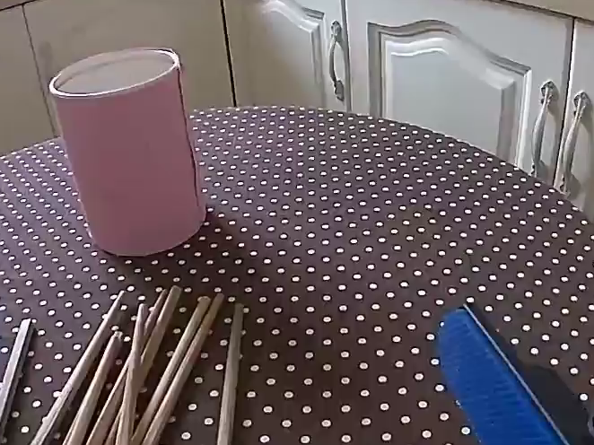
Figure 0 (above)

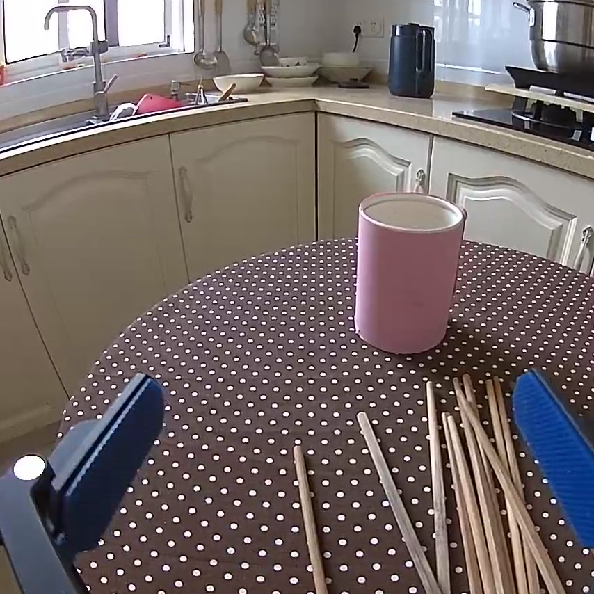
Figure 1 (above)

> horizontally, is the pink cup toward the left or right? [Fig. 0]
Left.
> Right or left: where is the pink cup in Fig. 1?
Right.
